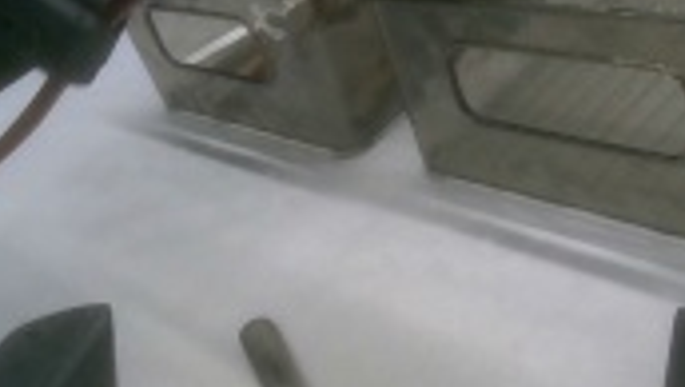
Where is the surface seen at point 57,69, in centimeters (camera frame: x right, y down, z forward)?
(-8.8, -3.7, 27.0)

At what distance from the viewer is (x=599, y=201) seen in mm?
285

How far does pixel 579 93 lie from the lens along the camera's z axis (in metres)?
0.351

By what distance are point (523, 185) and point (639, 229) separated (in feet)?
0.143

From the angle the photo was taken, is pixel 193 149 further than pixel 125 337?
Yes

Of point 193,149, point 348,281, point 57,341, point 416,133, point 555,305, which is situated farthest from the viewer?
point 193,149

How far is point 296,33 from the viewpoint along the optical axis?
13.41 inches

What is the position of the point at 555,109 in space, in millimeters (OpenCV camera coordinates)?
(83, -32, 348)

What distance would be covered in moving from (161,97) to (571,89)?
0.215 m

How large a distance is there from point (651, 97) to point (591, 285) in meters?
0.099

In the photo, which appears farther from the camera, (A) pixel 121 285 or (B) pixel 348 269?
(A) pixel 121 285

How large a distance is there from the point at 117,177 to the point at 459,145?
18.5 cm

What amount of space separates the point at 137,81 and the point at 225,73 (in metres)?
0.123

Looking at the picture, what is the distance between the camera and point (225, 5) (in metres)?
0.359

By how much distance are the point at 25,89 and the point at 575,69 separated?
1.139 feet

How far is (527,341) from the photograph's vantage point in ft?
0.846

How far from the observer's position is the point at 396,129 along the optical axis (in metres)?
0.374

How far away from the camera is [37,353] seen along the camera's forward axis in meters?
0.084

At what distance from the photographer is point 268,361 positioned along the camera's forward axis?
0.283m

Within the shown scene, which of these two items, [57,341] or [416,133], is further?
[416,133]

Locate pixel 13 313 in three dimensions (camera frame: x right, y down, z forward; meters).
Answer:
(-0.139, 0.050, 0.357)

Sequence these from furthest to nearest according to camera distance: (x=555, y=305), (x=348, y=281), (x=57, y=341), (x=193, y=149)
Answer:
(x=193, y=149), (x=348, y=281), (x=555, y=305), (x=57, y=341)

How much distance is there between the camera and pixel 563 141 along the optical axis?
0.280 meters
